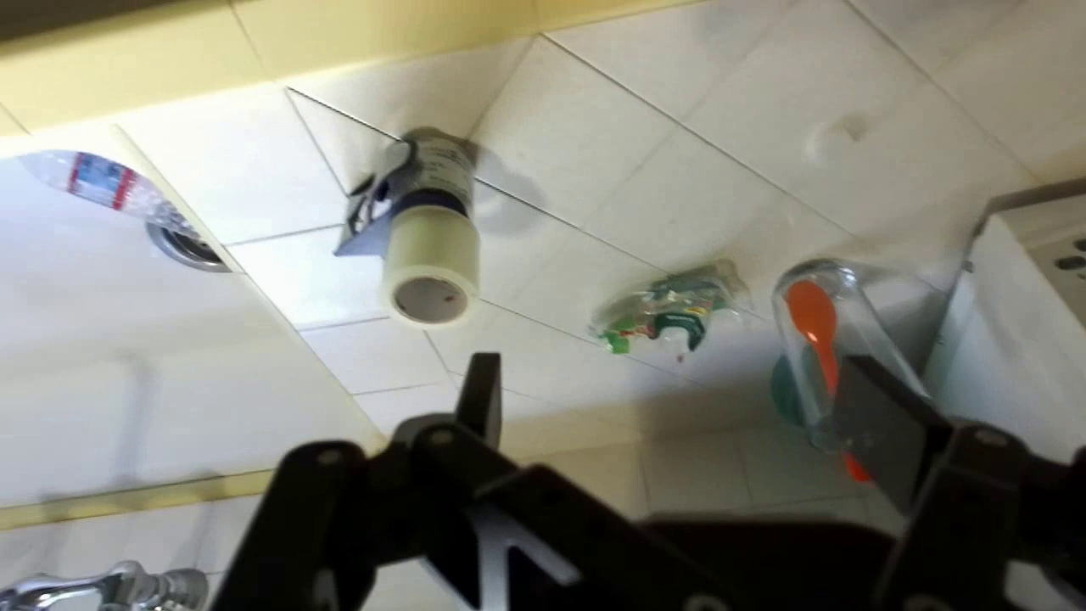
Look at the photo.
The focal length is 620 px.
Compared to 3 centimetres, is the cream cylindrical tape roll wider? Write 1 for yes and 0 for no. 1
